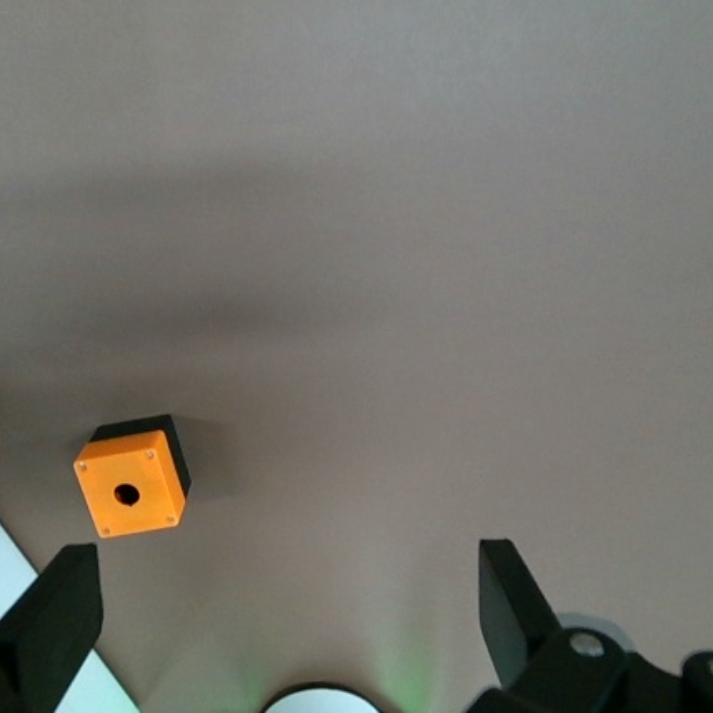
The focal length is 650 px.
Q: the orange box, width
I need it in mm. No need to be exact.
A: About 90 millimeters.
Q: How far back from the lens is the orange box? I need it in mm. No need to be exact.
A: About 538 millimeters.
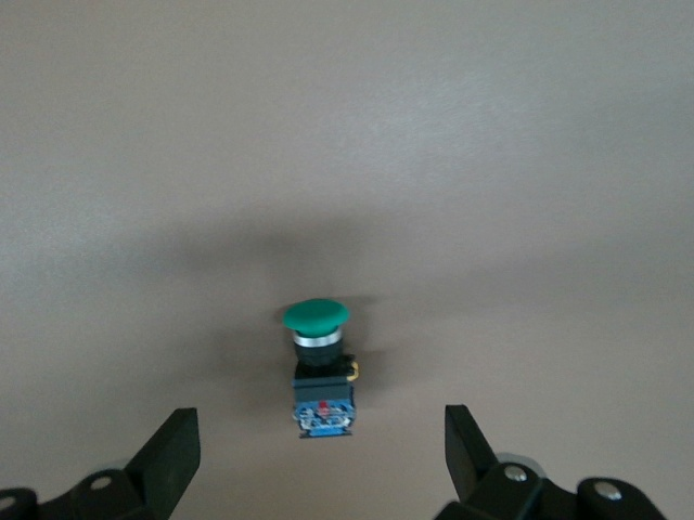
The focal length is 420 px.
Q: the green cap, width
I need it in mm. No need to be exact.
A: About 37 millimeters.
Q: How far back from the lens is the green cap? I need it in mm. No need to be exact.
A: About 240 millimeters.
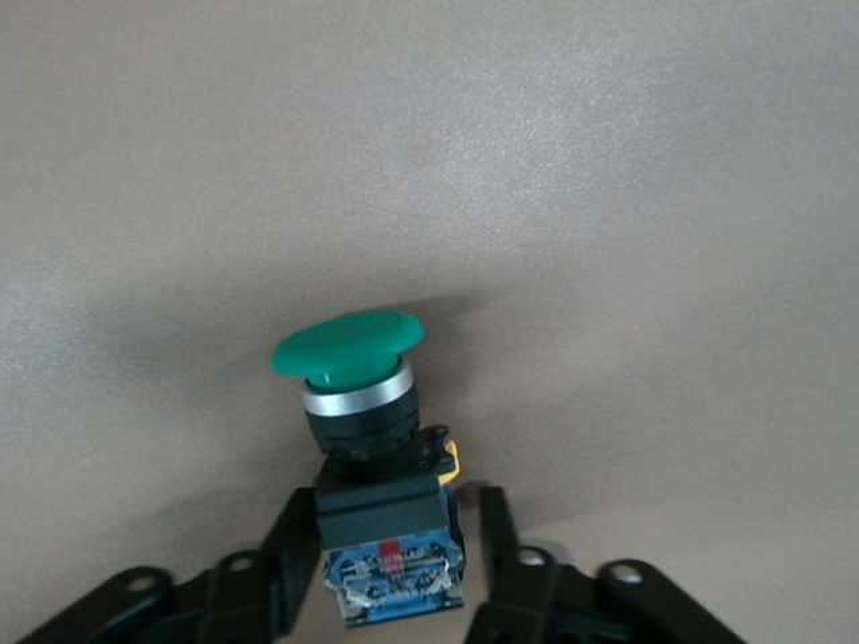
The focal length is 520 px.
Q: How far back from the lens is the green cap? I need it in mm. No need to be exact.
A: About 126 millimeters.
